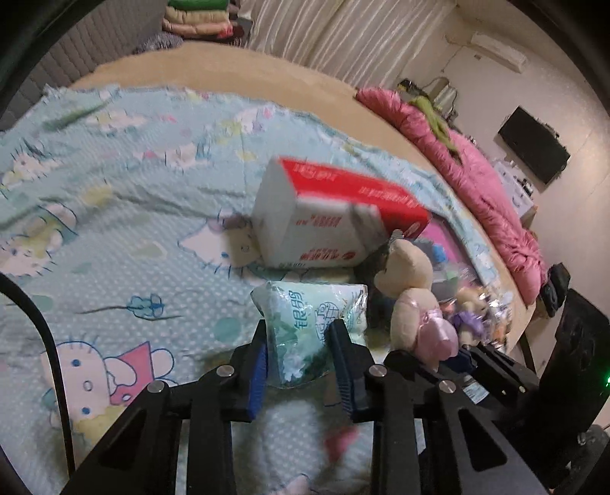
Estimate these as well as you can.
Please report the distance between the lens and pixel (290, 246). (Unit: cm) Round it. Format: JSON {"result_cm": 19}
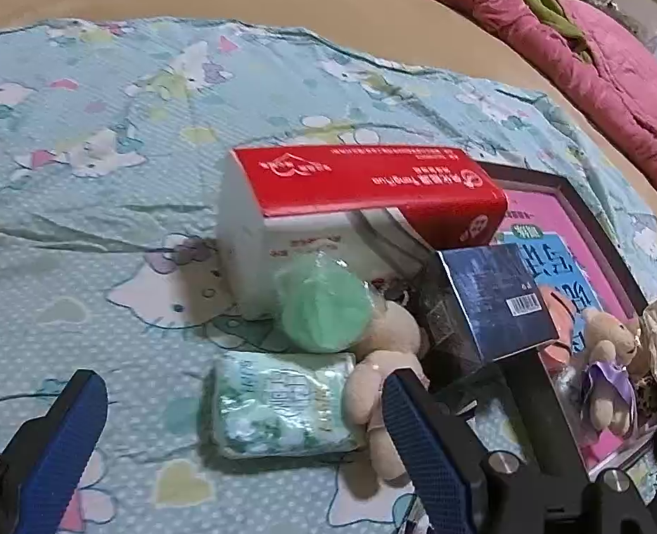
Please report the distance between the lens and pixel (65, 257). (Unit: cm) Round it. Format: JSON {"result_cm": 24}
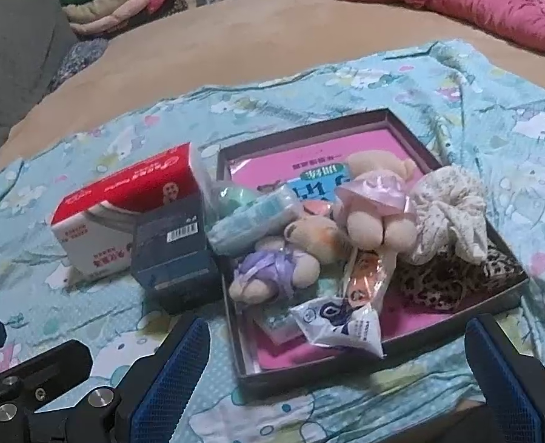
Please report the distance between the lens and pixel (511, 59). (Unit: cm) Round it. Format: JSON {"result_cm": 57}
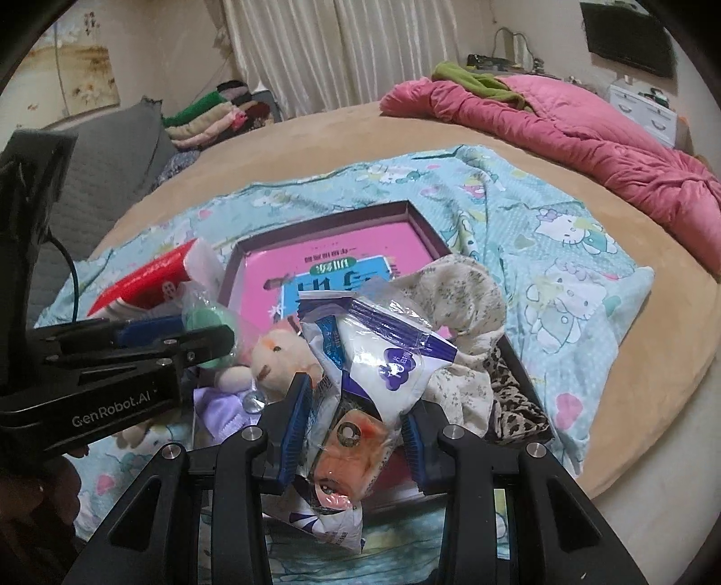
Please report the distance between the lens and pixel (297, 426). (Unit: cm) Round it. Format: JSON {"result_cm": 9}
